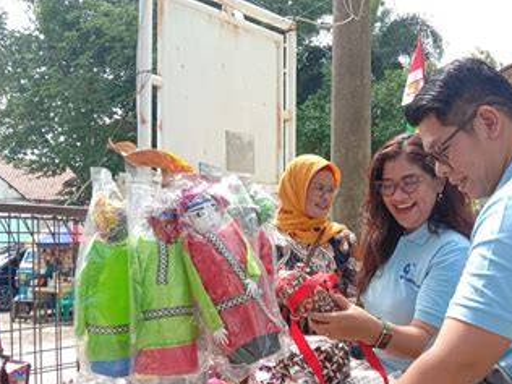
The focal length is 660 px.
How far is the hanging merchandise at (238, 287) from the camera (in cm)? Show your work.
Endpoints: (197, 186), (260, 360)
Actual size ≈ 40.2 cm
Size in the image = √((260 - 197)² + (360 - 186)²) = 185 px
Depth = focal length · actual size / size in the image = 660 · 40.2 / 185 = 143.4 cm
